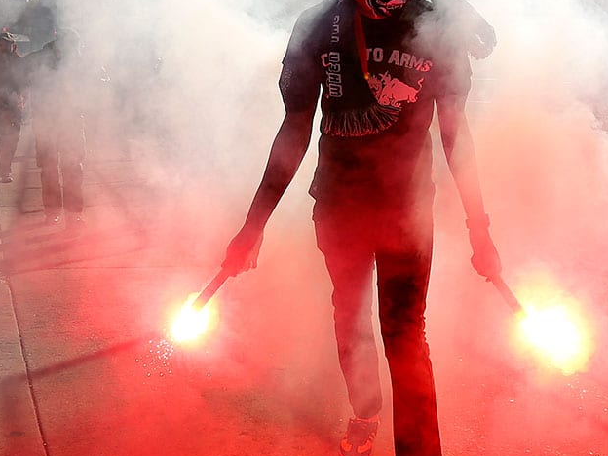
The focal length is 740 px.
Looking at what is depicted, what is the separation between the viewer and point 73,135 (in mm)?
5796

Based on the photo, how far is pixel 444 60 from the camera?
2.08 metres

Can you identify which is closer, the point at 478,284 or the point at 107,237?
the point at 478,284

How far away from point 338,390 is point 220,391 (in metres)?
0.47

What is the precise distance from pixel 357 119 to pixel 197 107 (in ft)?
16.9

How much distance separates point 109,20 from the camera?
644 cm

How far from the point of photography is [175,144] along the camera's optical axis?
25.7 ft

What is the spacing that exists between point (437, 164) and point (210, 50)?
2.24m

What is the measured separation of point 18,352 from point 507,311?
243 cm

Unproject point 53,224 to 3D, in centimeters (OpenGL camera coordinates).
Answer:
(-198, 3, -602)

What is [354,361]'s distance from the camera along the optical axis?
244cm

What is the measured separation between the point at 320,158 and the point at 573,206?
381cm

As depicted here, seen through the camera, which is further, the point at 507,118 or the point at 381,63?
the point at 507,118

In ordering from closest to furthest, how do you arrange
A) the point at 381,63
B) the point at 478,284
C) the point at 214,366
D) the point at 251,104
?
the point at 381,63 < the point at 214,366 < the point at 478,284 < the point at 251,104

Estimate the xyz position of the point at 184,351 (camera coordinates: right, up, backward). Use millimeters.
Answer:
(-532, -552, -3376)

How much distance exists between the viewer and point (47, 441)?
2.60 meters

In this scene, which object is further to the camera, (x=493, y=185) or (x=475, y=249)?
(x=493, y=185)

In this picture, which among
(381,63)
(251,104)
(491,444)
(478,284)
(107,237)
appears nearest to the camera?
(381,63)

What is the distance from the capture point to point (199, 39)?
20.4 feet

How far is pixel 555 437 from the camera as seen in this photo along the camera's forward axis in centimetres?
265

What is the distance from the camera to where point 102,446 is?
2573mm

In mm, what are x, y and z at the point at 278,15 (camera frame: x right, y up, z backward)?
(-222, 1855, -6409)

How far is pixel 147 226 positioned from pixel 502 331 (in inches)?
127
